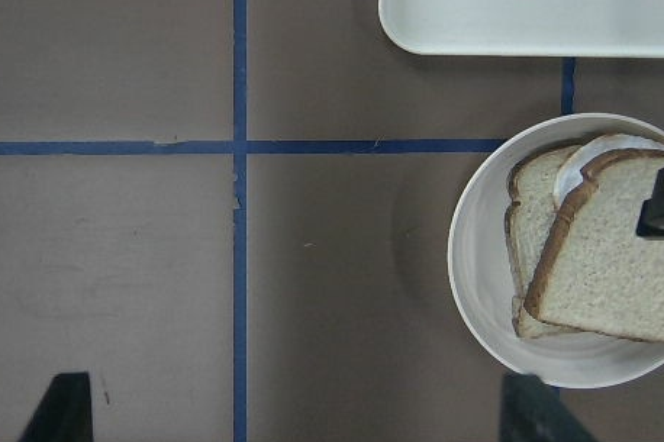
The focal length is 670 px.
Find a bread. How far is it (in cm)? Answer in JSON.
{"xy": [603, 280], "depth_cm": 46.9}
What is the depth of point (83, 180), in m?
0.501
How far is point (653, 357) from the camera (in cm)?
48.9
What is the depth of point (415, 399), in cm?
51.2
